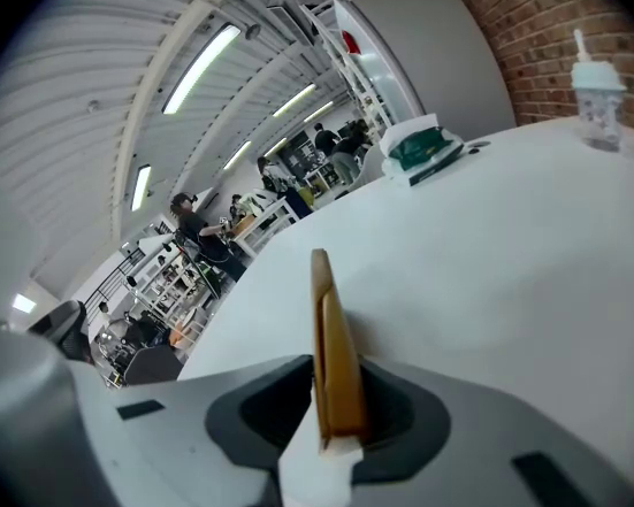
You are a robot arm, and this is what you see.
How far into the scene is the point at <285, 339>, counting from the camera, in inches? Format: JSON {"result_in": 8.2}
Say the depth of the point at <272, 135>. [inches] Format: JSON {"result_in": 174.8}
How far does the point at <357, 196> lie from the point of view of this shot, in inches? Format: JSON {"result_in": 18.0}
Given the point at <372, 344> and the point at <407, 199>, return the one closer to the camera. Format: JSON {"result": "point at <372, 344>"}
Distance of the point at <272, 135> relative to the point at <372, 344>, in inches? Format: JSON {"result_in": 223.6}
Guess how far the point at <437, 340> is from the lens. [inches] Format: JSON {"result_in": 4.1}
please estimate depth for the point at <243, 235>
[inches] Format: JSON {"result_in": 74.3}
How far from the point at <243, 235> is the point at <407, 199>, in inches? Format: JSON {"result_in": 74.2}
